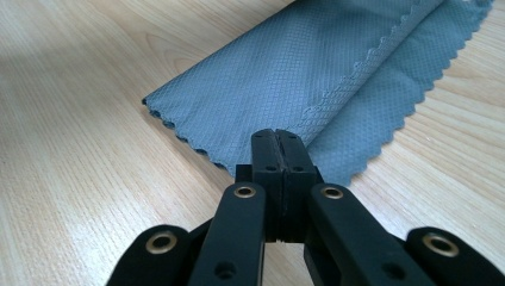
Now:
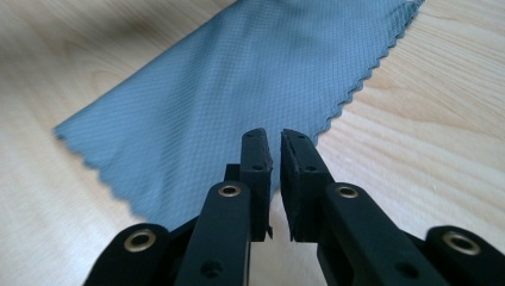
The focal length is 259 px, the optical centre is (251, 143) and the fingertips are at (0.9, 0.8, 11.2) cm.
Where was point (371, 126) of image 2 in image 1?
[457, 112]
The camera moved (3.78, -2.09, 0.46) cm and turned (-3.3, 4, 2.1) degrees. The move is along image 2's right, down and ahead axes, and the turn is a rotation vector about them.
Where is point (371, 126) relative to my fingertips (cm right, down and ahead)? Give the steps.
Same point in image 1: (457, 112)
Lens distortion: small
Corrected for the turn = (457, 112) rotated by (3.3, -4, -2.1) degrees = (429, 92)
Parallax in x = 429 - 371 = 58 px
Pixels from centre = 429 - 251 = 178 px
Depth = (focal length × move right - pixels from centre × move ahead) / parallax = (259 × 3.78 - 178 × 0.46) / 58 = (979.02 - 81.88) / 58 = 897.14 / 58 = 15.5 cm
Right of the camera = (x - centre x) × depth / focal length = (371 - 251) × 15.5 / 259 = 7.2 cm
Down from the camera = (y - centre y) × depth / focal length = (126 - 143) × 15.5 / 259 = -1.0 cm
From the fingertips = (right, down, depth) - fingertips = (7.2, -1.0, 15.5) - (0.9, 0.8, 11.2) = (6.3, -1.8, 4.3) cm
Between the fingers? no
